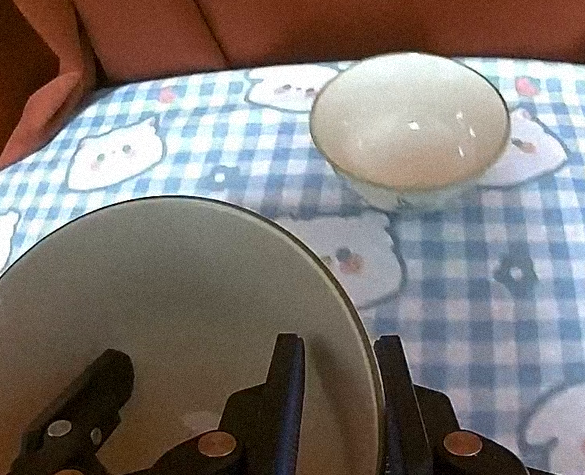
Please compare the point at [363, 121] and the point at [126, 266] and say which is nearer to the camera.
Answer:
The point at [126, 266]
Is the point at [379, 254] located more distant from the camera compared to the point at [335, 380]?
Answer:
Yes
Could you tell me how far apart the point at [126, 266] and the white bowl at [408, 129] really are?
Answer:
Approx. 24.8 centimetres
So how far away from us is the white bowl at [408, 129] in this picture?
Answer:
Approx. 33.3 centimetres
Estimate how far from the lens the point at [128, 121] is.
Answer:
Approx. 45.1 centimetres
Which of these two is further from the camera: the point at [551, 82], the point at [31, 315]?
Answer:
The point at [551, 82]
